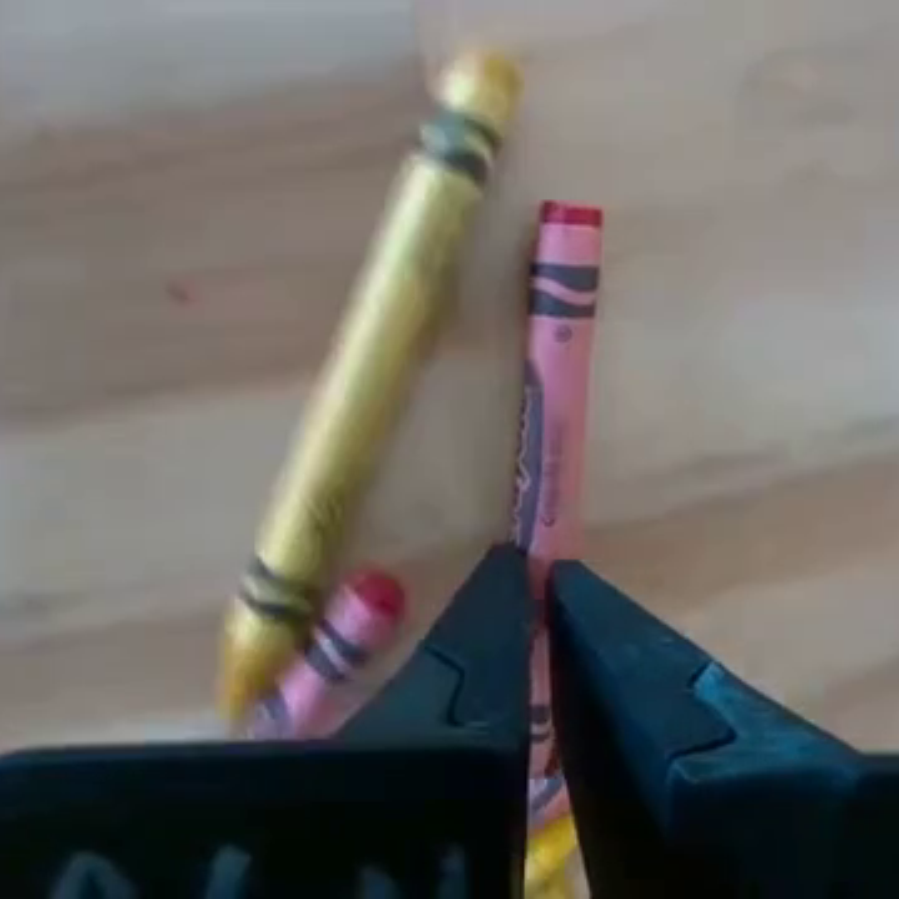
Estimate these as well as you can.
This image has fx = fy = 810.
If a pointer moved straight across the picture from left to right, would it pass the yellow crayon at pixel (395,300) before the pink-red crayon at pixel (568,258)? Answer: Yes
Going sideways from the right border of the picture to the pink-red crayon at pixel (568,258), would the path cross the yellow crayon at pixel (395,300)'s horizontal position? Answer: No
